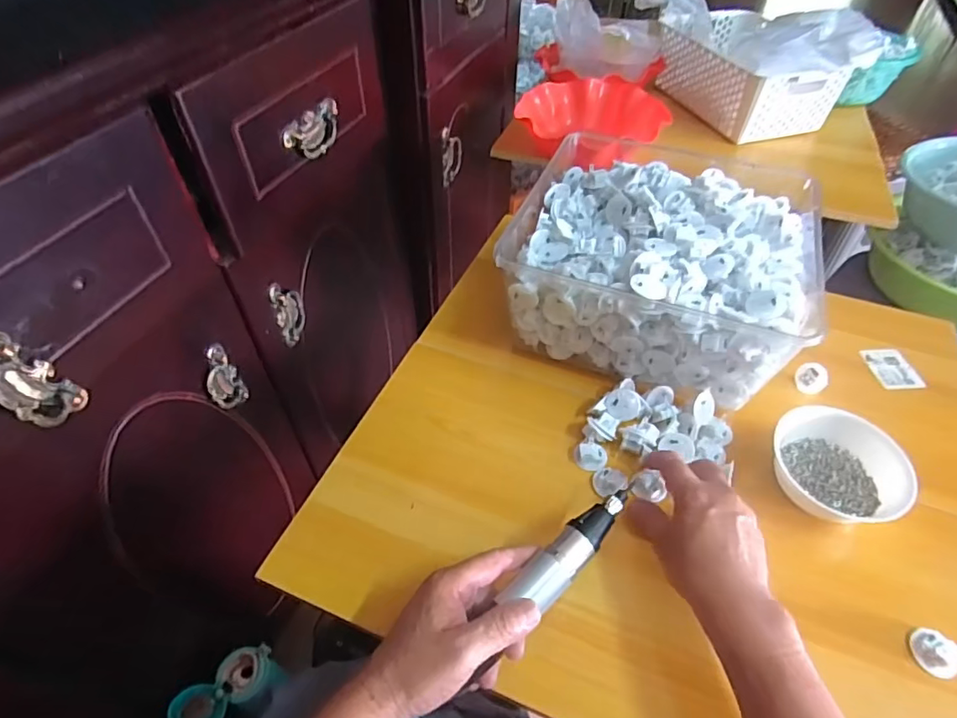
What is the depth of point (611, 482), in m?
0.51
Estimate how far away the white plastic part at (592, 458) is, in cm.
53.2
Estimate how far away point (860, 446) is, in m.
0.48
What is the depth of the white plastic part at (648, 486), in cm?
50.5
